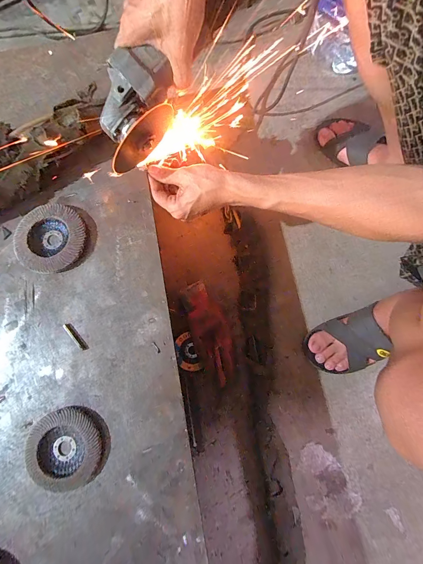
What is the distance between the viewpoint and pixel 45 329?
37.8 centimetres

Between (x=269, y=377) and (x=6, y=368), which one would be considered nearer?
(x=6, y=368)

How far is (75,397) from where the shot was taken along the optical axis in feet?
1.182

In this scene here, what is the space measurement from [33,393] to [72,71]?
48.8 centimetres

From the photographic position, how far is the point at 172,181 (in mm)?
394

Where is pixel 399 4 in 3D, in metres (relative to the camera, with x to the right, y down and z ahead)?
(0.184, -0.271, 0.277)

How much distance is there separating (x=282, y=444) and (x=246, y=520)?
135mm

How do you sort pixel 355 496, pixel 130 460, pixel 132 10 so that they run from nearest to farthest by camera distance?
pixel 132 10 < pixel 130 460 < pixel 355 496

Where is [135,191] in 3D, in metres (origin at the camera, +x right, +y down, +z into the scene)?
(-0.110, -0.131, 0.410)

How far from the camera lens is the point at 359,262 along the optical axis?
56.1cm

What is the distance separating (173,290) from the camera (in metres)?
0.562

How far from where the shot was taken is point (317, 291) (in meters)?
0.553

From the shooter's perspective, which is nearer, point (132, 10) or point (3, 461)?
point (132, 10)

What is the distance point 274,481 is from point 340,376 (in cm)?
21.1

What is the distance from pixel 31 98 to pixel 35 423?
0.481 metres

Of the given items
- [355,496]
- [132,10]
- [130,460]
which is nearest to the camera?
[132,10]

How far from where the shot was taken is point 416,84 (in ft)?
1.033

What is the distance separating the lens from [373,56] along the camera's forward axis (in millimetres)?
334

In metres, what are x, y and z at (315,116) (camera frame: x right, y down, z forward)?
(0.227, -0.363, 0.621)

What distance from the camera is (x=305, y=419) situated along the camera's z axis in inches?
20.16

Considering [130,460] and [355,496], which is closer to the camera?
[130,460]

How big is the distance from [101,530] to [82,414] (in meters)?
0.131

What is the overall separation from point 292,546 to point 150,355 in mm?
402
